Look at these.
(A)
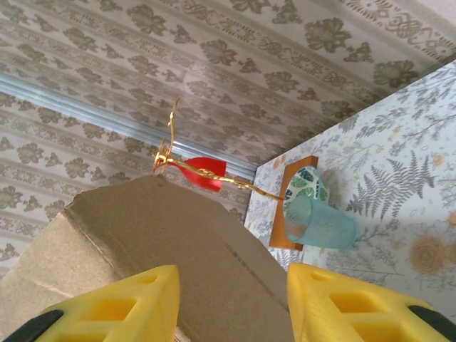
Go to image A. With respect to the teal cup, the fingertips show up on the left side of the frame.
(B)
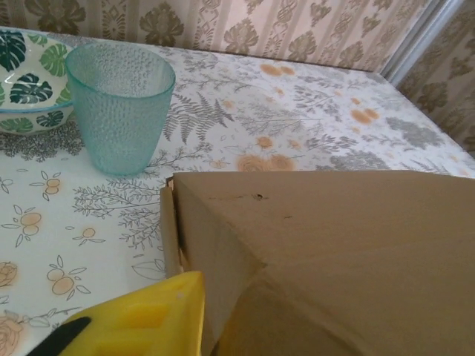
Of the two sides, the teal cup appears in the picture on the left.
